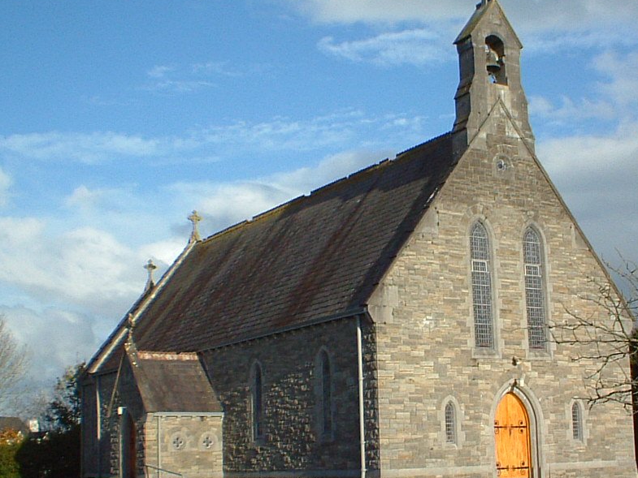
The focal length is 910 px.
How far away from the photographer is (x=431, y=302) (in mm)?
26520

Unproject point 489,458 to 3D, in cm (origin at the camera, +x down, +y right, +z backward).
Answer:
(646, 502, -2637)

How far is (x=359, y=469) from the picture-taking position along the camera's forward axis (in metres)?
25.1

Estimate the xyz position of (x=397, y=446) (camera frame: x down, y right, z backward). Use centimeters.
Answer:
(575, 215, -2493)

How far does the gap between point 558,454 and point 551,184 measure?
8769 millimetres

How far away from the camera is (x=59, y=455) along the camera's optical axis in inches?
1678

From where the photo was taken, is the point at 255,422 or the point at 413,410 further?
the point at 255,422

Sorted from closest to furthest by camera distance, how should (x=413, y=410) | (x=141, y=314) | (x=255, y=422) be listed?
(x=413, y=410) < (x=255, y=422) < (x=141, y=314)

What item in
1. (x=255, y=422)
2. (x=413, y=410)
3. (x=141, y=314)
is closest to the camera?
(x=413, y=410)

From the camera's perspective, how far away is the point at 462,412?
26.2 m

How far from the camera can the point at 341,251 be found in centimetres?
3000

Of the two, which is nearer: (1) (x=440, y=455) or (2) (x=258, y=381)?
(1) (x=440, y=455)

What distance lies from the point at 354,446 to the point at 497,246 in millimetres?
7754

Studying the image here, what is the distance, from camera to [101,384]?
1580 inches

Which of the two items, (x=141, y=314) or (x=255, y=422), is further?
(x=141, y=314)

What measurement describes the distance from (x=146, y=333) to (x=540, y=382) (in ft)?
64.0

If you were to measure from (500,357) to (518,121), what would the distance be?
797cm

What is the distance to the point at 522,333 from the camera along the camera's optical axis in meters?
28.0

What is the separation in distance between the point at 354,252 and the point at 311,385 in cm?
443

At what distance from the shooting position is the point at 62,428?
53.2 m

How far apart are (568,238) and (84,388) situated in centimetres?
2494

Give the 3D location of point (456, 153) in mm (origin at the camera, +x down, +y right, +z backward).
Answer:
(-2689, 4336, -28780)

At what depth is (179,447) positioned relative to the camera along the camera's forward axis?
3167cm
